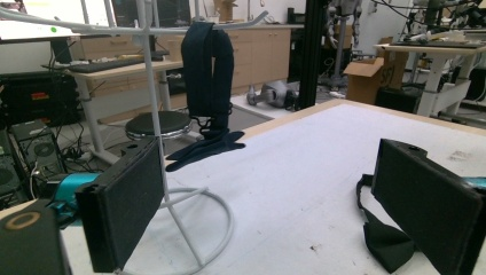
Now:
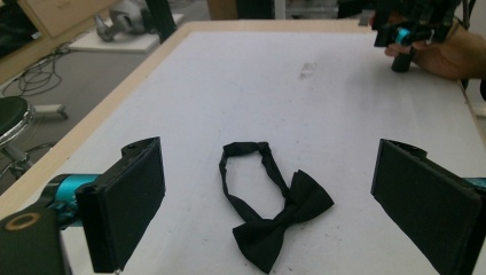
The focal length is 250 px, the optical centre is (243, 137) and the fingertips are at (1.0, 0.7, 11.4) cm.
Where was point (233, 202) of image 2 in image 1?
[366, 212]
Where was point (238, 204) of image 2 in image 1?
[369, 215]
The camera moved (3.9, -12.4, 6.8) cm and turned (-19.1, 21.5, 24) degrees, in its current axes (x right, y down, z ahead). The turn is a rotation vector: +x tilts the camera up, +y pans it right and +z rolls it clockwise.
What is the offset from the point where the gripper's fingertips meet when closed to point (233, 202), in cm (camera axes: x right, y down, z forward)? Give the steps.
Same point in image 1: (366, 212)
Lens distortion: small
Corrected for the turn = (366, 212) rotated by (19.1, -21.5, -24) degrees = (265, 93)
Disparity in y = 93 − 202 = -109 px
Pixels from centre = 93 − 137 = -44 px
Depth = (focal length × move down − pixels from centre × move ahead) / disparity = (250 × (-12.4) − (-44) × 6.8) / (-109) = (-3100 − (-299.2)) / (-109) = -2800.8 / (-109) = 25.7 cm
Right of the camera = (x − centre x) × depth / focal length = (233 − 243) × 25.7 / 250 = -1.0 cm
Down from the camera = (y − centre y) × depth / focal length = (202 − 137) × 25.7 / 250 = 6.7 cm
Offset = (right, down, depth) − fingertips = (-1.0, 6.7, 25.7) − (1.0, 0.7, 11.4) = (-2.0, 6.0, 14.3) cm
Between the fingers? no
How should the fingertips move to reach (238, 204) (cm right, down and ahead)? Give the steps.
Same point in image 1: (369, 215)
Lens distortion: small
Corrected for the turn = (369, 215) rotated by (19.1, -21.5, -24) degrees = (268, 95)
Disparity in y = 95 − 204 = -109 px
Pixels from centre = 95 − 137 = -42 px
Depth = (focal length × move down − pixels from centre × move ahead) / disparity = (250 × (-12.4) − (-42) × 6.8) / (-109) = (-3100 − (-285.6)) / (-109) = -2814.4 / (-109) = 25.8 cm
Right of the camera = (x − centre x) × depth / focal length = (238 − 243) × 25.8 / 250 = -0.5 cm
Down from the camera = (y − centre y) × depth / focal length = (204 − 137) × 25.8 / 250 = 6.9 cm
Offset = (right, down, depth) − fingertips = (-0.5, 6.9, 25.8) − (1.0, 0.7, 11.4) = (-1.5, 6.2, 14.4) cm
Between the fingers? no
